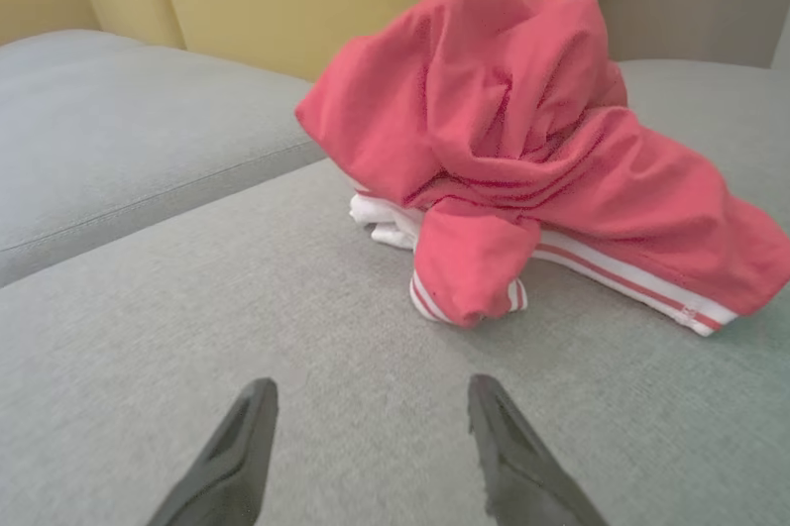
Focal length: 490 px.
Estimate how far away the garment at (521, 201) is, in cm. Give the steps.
Real span ≈ 12.0 cm
Opposite edges: (409, 293), (632, 112)
Span in the image = √((632 − 409)² + (293 − 112)²) = 287 px
Depth = focal length × real span ÷ span in the image = 490 × 12.0 ÷ 287 = 20.5 cm
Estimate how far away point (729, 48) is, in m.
0.614
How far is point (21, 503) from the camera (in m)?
0.181
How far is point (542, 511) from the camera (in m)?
0.070
